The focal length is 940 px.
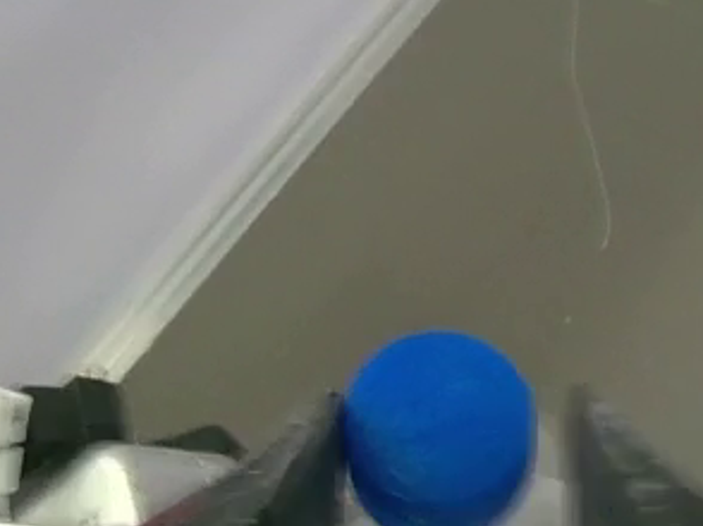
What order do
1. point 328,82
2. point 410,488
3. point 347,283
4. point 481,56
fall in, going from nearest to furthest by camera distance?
point 410,488, point 347,283, point 481,56, point 328,82

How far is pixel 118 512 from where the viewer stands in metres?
0.141

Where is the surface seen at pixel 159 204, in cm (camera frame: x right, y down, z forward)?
(-14.5, -4.4, 74.4)

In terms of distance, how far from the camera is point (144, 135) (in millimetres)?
702

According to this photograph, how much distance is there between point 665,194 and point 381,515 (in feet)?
1.721

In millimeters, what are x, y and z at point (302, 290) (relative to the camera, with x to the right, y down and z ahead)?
(-33, 19, 668)

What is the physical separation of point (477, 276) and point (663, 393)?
148 millimetres

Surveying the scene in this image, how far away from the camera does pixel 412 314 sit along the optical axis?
0.631 meters

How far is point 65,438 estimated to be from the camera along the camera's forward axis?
15.3 centimetres

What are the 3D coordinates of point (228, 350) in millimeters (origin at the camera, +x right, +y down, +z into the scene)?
(-83, 61, 664)

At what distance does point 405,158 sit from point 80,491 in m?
0.563

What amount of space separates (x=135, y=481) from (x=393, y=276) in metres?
0.511

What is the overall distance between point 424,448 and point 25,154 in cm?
55.4

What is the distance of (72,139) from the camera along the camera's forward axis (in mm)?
657

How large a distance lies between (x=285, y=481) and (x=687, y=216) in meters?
0.548

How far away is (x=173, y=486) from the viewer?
0.146 metres

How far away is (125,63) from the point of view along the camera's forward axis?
0.658 m

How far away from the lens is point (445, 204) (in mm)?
663

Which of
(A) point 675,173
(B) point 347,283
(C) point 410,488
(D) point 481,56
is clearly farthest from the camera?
(D) point 481,56

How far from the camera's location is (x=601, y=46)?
68.4 centimetres

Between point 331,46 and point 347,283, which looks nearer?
point 347,283

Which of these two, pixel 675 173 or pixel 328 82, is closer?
pixel 675 173
